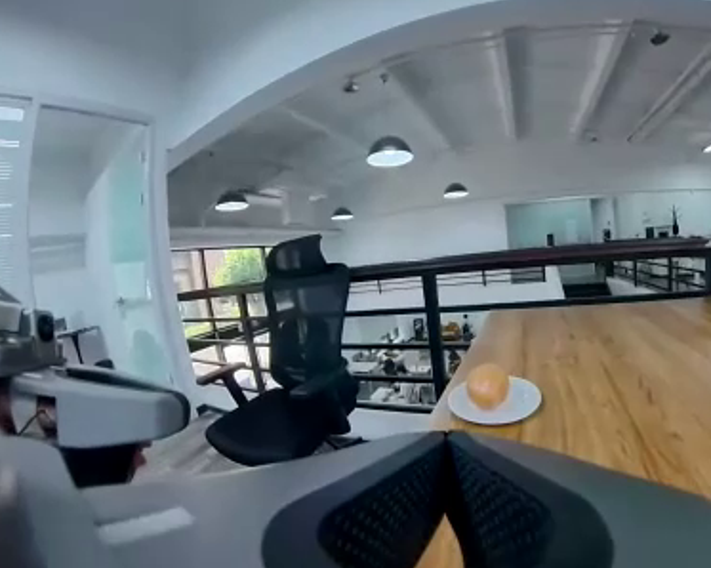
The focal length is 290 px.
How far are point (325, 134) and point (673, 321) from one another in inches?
223.89

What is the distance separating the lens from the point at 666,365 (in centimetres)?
32.1

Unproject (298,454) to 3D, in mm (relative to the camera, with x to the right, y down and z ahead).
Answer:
(-215, 558, 906)

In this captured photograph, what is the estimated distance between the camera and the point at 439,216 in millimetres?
6407

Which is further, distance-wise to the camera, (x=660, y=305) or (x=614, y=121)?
(x=614, y=121)

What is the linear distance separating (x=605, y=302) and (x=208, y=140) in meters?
2.843

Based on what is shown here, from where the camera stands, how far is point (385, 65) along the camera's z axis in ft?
10.145

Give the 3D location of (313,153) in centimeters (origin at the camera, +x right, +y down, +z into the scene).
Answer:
(-94.0, -264.0, 581.5)

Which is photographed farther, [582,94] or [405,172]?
[405,172]

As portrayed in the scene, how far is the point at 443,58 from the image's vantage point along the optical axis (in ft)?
10.508

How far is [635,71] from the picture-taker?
2.170 metres

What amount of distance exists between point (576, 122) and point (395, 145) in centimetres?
429.1

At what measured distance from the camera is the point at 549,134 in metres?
4.912

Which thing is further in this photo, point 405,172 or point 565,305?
point 405,172

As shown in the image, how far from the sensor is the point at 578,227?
17.484 feet

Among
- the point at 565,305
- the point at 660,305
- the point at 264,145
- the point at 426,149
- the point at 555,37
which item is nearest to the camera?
the point at 660,305

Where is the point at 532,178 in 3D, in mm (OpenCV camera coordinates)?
(3802, -2450, 5354)

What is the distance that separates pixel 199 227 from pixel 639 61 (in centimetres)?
766.8

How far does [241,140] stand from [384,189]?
329.4 centimetres

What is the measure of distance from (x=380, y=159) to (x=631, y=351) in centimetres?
314.0

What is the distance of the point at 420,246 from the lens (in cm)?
655.1

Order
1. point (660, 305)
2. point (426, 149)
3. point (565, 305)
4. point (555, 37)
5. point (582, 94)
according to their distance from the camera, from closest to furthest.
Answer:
point (660, 305), point (565, 305), point (555, 37), point (582, 94), point (426, 149)

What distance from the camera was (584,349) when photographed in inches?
19.35
